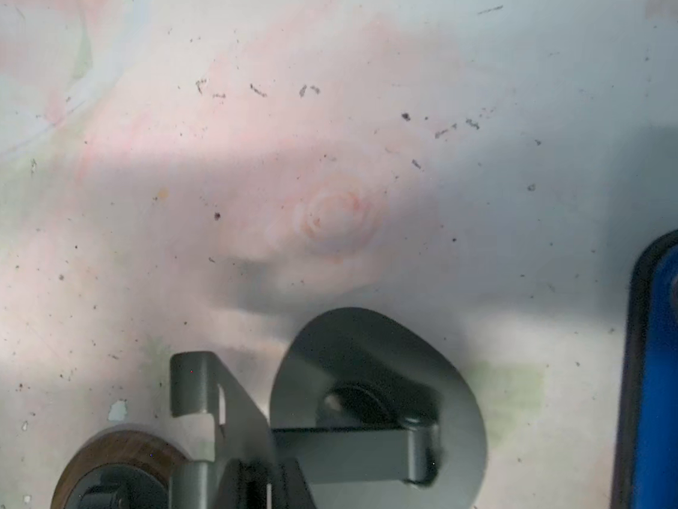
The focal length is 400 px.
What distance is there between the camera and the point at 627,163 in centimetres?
17.9

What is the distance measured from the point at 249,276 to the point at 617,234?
146 mm

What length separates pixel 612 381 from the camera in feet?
0.575

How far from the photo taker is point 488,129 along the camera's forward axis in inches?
7.22

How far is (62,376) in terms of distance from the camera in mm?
195

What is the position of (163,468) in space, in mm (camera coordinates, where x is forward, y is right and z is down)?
(179, -82, 94)

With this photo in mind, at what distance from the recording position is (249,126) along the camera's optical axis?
192mm

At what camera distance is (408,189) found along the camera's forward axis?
0.606 ft

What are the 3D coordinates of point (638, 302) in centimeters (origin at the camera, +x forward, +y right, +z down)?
(17.4, 10.6, 1.6)

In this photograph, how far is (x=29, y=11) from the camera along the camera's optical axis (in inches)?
8.16

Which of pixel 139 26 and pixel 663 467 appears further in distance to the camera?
pixel 139 26

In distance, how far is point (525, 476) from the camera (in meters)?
0.175

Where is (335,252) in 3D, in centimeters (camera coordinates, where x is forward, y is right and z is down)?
(18.6, -0.3, -0.1)

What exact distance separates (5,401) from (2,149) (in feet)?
0.449

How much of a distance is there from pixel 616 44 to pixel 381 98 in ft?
0.288

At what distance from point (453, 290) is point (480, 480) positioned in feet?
0.217

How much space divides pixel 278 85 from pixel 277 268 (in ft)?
0.270

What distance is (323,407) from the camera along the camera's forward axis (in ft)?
0.555

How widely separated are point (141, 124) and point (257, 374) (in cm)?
13.4

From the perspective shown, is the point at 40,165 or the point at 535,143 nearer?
the point at 535,143

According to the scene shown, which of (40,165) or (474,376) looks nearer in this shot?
(474,376)
